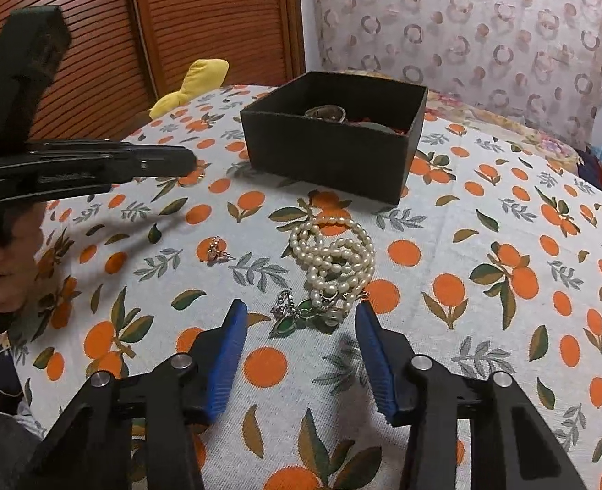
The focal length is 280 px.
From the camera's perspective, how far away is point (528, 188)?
20.1 centimetres

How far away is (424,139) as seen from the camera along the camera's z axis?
26.1cm

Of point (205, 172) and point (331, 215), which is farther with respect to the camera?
point (205, 172)

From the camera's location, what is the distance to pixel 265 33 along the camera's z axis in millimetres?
969

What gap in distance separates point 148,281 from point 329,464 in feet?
0.496

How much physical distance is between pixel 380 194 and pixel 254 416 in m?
0.160

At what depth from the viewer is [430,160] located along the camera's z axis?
233 mm

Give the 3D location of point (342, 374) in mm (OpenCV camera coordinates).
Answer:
(19, 61, 122)

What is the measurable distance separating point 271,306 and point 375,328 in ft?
0.226

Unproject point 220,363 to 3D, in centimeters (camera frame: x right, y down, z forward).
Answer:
(-2.5, 3.7, 8.1)

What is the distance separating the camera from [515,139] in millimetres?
843

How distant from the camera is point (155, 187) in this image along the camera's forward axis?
0.240m

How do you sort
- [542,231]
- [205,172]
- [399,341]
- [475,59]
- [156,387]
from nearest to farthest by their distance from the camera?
[156,387] < [399,341] < [542,231] < [205,172] < [475,59]

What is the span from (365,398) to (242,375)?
0.059 metres

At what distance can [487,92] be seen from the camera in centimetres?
141.2

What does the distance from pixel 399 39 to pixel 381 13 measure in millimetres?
237

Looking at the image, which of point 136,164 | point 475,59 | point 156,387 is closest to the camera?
point 156,387

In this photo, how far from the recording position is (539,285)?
0.448ft

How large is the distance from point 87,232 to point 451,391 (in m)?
0.284

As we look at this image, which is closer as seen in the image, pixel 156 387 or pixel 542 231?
pixel 156 387

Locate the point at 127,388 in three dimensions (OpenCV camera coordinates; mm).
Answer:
(-52, 44, 66)

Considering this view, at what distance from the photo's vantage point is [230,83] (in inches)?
37.73
